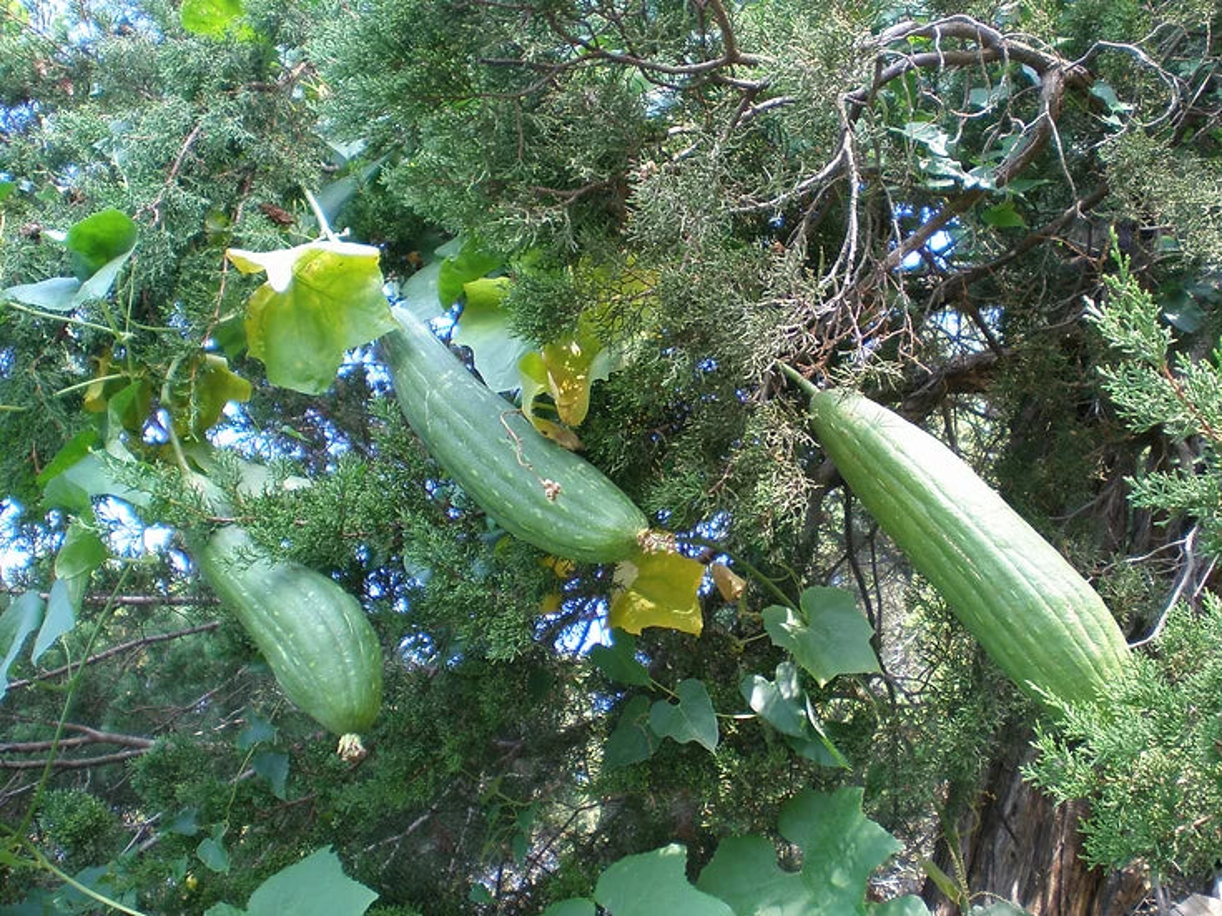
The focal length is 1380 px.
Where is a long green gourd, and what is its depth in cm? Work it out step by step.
Pixel: (973, 549)
Opposite edges: (787, 366), (1109, 685)
Apparent span = sqrt((1109 - 787)^2 + (685 - 366)^2) = 453 px
True span ≈ 32.3 cm
Distance from the camera = focal length * true span / apparent span = 1380 * 32.3 / 453 = 98.4 cm
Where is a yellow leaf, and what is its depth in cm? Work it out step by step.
Pixel: (532, 391)
Opposite edges: (522, 354), (571, 451)
Apparent span = sqrt((571 - 522)^2 + (451 - 354)^2) = 109 px
True span ≈ 8.1 cm
Distance from the camera = focal length * true span / apparent span = 1380 * 8.1 / 109 = 102.6 cm
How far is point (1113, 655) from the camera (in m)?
0.956
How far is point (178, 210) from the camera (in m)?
1.219
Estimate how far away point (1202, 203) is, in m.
1.087
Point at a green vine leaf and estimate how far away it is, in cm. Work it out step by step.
Pixel: (313, 310)
Opposite edges: (268, 379), (363, 245)
Apparent span = sqrt((363 - 268)^2 + (379 - 245)^2) = 164 px
True span ≈ 13.0 cm
Distance from the camera = focal length * true span / apparent span = 1380 * 13.0 / 164 = 109.4 cm
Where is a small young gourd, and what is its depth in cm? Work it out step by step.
Pixel: (301, 632)
Opposite edges: (216, 529), (373, 720)
Apparent span = sqrt((373 - 216)^2 + (720 - 529)^2) = 247 px
True span ≈ 19.3 cm
Distance from the camera = focal length * true span / apparent span = 1380 * 19.3 / 247 = 107.8 cm
